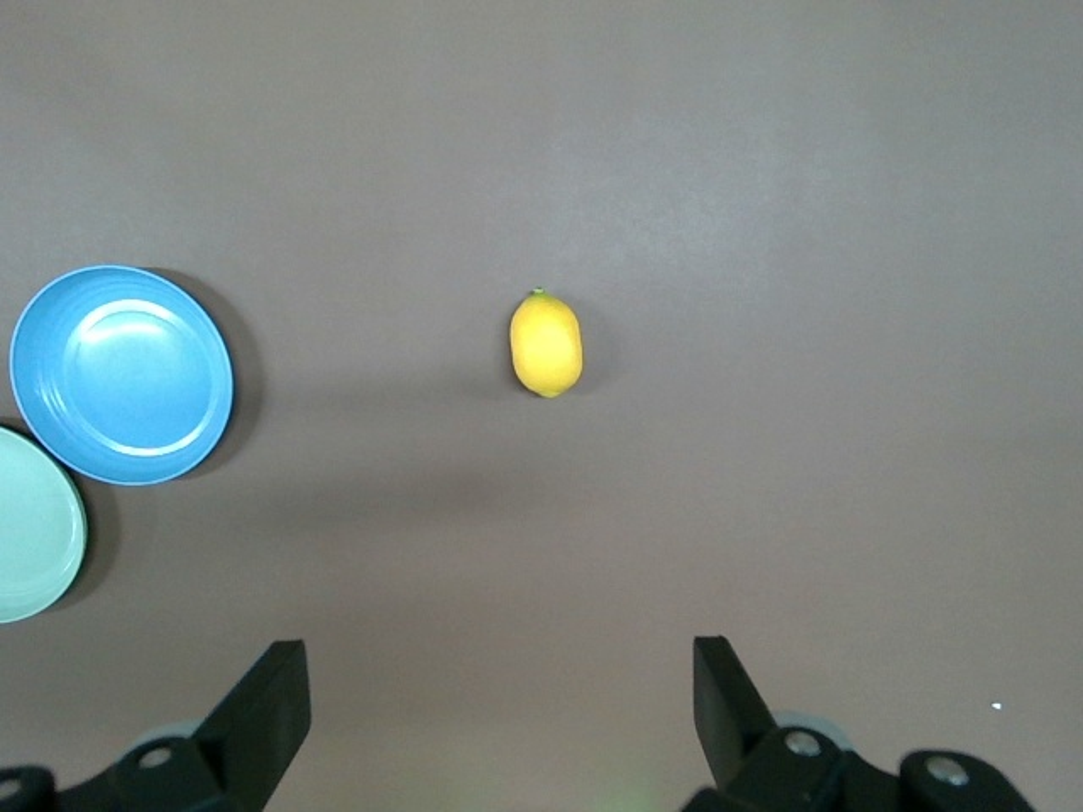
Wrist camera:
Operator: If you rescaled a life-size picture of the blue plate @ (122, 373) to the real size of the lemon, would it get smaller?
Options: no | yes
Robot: yes
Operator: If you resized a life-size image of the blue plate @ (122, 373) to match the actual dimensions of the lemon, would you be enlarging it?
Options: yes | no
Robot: no
